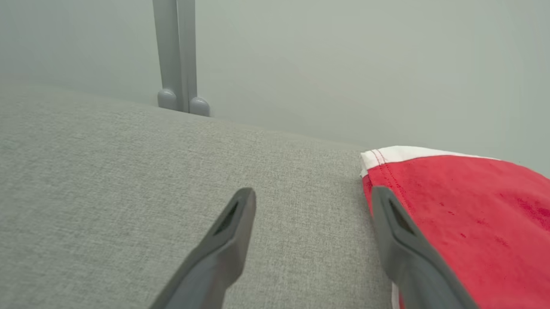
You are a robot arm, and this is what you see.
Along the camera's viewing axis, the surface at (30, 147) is 24.0cm out.
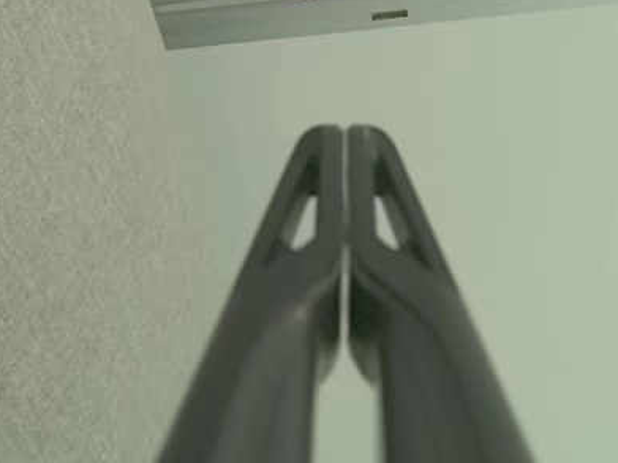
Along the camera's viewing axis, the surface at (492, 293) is 97.0cm out.
